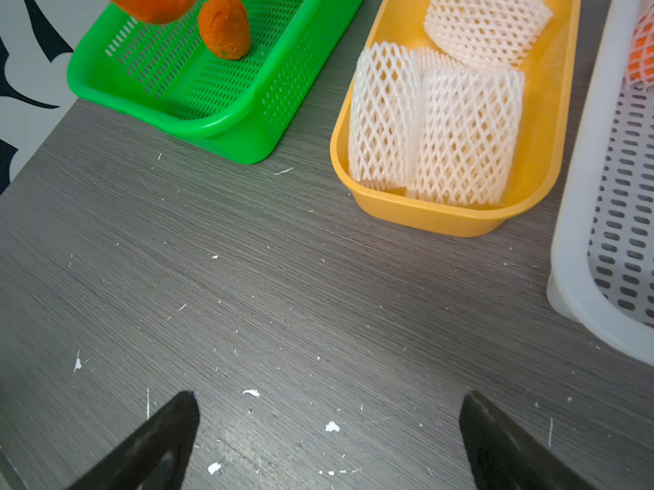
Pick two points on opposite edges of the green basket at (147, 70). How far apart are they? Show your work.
True size ≈ 26.2 cm
Edges: (68, 82), (312, 82)
Size in pixels = 312 − 68 = 244 px
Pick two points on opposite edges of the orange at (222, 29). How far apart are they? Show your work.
True size ≈ 6.0 cm
Edges: (200, 32), (249, 26)
Size in pixels = √((249 − 200)² + (32 − 26)²) = 49 px
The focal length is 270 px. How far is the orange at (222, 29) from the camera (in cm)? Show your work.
Distance from the camera = focal length × true size / size in pixels = 270 × 6.0 / 49 = 33.1 cm
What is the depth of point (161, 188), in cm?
35.2
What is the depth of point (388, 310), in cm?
23.8
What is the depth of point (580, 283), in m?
0.12
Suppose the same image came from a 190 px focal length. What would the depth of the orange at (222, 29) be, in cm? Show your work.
Distance from the camera = focal length × true size / size in pixels = 190 × 6.0 / 49 = 23.3 cm
